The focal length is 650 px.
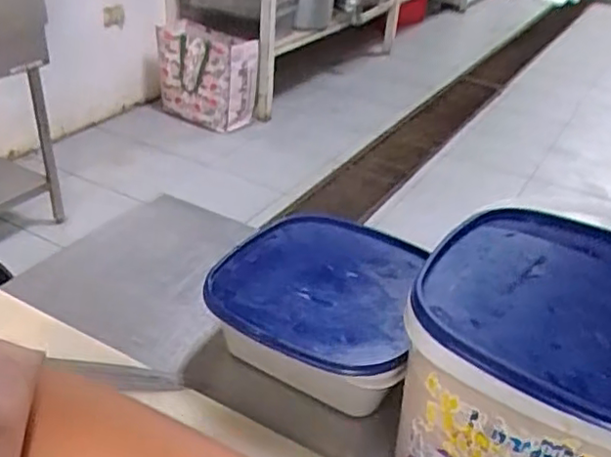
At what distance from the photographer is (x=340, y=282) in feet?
2.123

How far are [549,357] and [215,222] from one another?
21.53 inches

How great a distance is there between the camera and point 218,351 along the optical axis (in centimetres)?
65.6

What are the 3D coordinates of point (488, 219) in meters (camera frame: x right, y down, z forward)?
(0.155, -0.008, 0.552)

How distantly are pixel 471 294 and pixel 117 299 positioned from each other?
427 mm

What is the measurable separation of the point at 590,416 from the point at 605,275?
0.160 metres

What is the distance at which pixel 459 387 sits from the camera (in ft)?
1.414

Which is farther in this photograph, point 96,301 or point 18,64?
point 18,64

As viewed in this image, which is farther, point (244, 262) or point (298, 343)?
point (244, 262)

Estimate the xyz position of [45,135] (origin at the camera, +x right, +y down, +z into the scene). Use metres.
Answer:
(-1.055, -0.379, 2.596)

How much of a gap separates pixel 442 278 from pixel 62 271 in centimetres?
52.5

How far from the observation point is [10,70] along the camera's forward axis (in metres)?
2.072

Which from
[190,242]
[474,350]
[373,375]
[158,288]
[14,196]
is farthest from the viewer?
[14,196]

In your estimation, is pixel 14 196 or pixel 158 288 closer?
pixel 158 288

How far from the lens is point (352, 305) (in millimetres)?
620

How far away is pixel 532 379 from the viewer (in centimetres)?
39.4

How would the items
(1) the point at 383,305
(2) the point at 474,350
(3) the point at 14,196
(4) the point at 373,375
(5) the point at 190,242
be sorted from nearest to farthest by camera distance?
(2) the point at 474,350 → (4) the point at 373,375 → (1) the point at 383,305 → (5) the point at 190,242 → (3) the point at 14,196

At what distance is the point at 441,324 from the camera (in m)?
0.431

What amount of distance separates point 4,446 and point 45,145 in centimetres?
260.4

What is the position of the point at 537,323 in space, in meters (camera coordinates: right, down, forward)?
(0.159, 0.066, 0.447)

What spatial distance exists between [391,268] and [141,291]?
285 mm

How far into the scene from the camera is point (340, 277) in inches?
25.70

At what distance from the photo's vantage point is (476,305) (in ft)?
1.501
